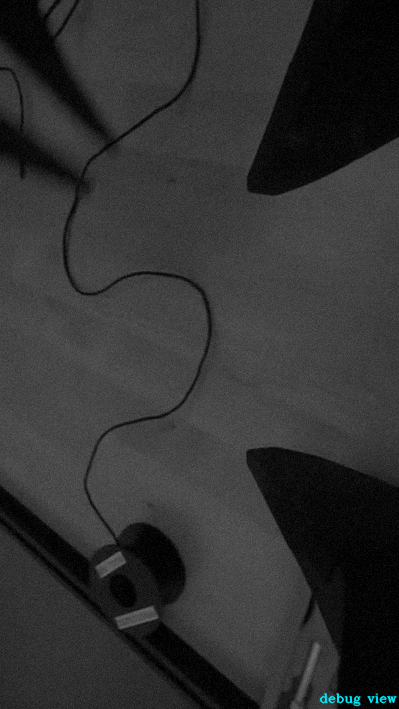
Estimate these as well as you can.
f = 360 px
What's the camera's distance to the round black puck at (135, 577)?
I'd say 0.255 meters.

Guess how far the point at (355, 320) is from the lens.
Close to 0.203 meters.

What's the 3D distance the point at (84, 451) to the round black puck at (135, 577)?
Roughly 0.110 meters.

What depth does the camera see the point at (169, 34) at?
Looks like 0.242 meters.

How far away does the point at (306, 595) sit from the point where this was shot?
Somewhere near 0.202 meters.

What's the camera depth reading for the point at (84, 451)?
Around 0.314 meters.

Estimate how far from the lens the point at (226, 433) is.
Roughly 0.248 meters from the viewpoint.

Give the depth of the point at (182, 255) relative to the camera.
The depth is 0.252 meters.

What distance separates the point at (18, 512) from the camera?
Its depth is about 0.355 meters.

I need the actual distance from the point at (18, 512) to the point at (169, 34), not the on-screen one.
~0.425 meters

